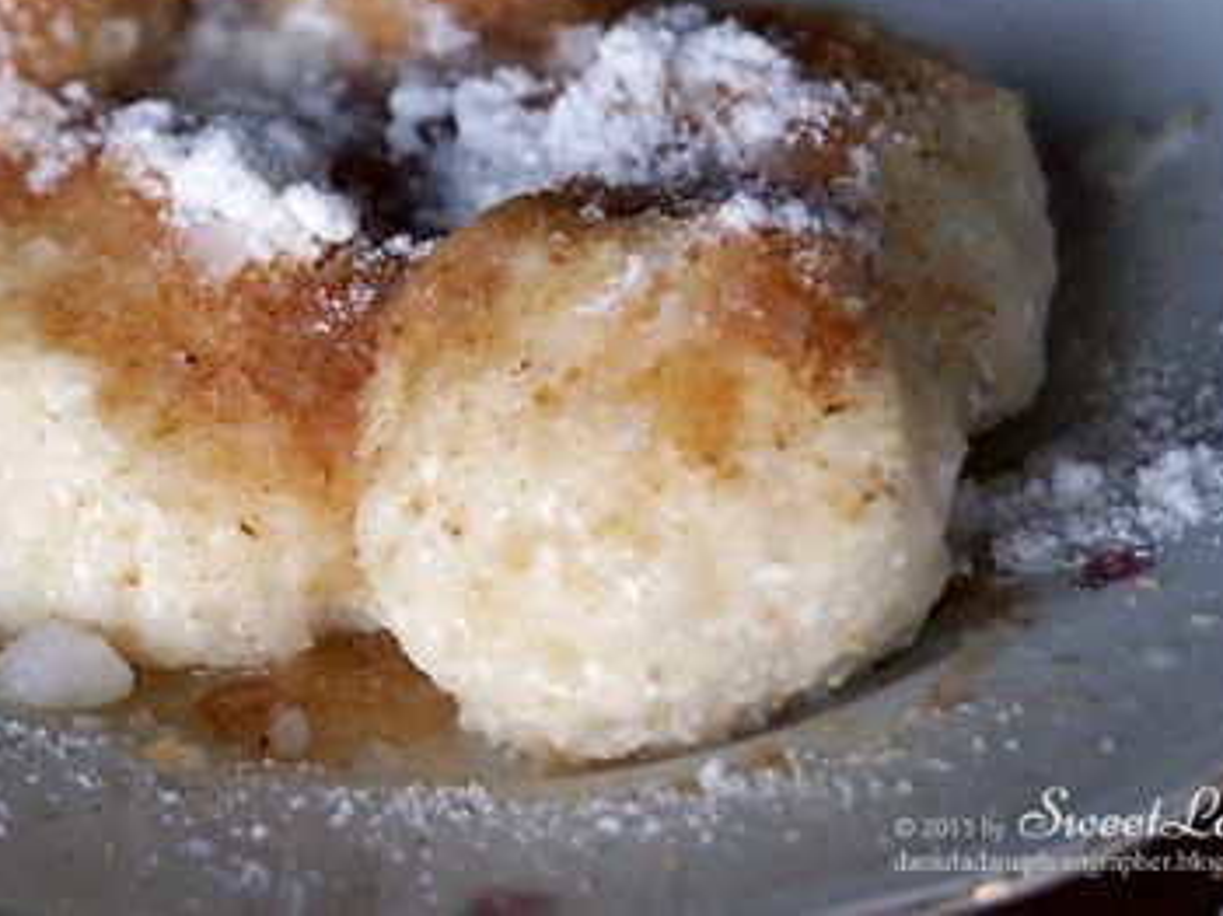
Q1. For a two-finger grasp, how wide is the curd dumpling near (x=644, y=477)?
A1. 5.2cm

